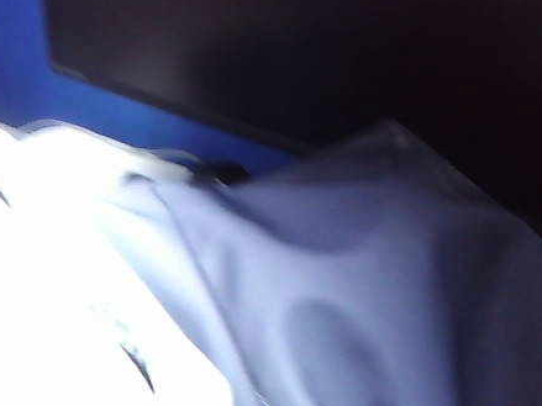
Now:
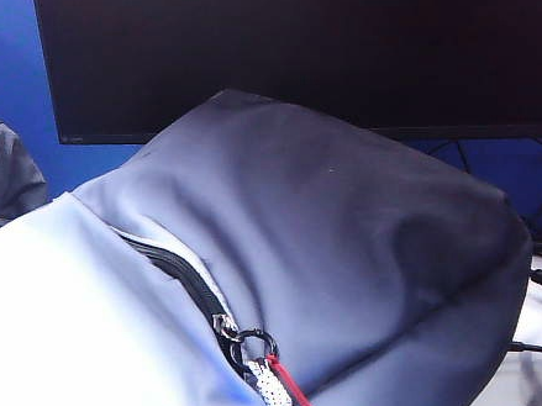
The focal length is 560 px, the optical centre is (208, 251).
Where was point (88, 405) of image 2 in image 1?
out of view
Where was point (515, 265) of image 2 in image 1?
out of view
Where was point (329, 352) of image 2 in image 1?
out of view
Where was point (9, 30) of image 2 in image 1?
out of view
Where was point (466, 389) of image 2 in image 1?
out of view
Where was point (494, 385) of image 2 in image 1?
out of view
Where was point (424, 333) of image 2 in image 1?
out of view
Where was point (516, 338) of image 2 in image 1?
out of view
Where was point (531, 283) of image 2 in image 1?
out of view
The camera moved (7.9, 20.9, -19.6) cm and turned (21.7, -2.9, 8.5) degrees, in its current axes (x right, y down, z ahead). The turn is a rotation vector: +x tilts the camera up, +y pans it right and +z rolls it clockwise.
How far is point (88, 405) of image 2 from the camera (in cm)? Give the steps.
In image 1: out of view, so can't triangulate
Depth ~ 29.3 cm
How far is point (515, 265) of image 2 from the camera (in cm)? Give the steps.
In image 1: out of view, so can't triangulate
Depth ~ 30.7 cm
